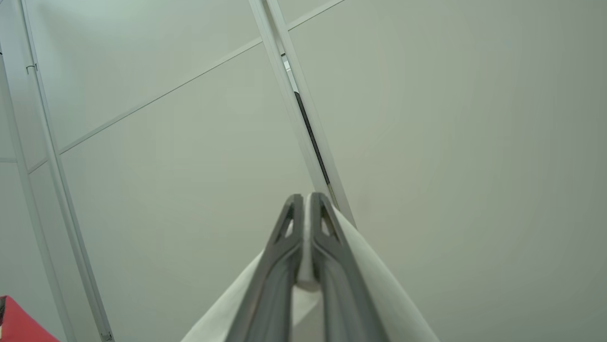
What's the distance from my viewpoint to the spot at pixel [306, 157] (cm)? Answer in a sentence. Measured from the camera, the spot at pixel [306, 157] is 81.7 cm away.
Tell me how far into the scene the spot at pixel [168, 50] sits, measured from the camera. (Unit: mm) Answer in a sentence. The spot at pixel [168, 50] is at a depth of 929 mm.
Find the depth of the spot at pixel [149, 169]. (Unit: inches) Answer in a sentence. The distance between the lens and the spot at pixel [149, 169] is 37.6 in.
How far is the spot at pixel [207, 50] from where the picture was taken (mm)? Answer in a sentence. The estimated depth of the spot at pixel [207, 50] from the camera is 892 mm.
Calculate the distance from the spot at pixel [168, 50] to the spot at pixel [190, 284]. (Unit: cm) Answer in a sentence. The segment joining the spot at pixel [168, 50] and the spot at pixel [190, 284] has a length of 80.9 cm.
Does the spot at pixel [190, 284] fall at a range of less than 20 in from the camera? No
